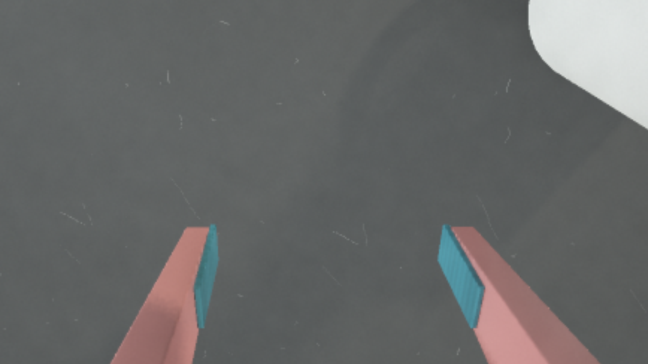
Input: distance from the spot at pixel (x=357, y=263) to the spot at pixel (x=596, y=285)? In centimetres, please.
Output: ~11.9 centimetres
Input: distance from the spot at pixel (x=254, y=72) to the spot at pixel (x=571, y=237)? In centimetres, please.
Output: ~17.2 centimetres
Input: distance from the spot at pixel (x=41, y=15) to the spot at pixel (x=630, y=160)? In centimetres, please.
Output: ~27.7 centimetres
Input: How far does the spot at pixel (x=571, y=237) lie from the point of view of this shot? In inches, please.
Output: ~9.5 inches
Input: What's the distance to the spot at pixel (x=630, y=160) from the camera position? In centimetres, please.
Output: ~22.0 centimetres
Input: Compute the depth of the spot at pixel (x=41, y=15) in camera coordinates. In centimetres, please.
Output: ~20.4 centimetres
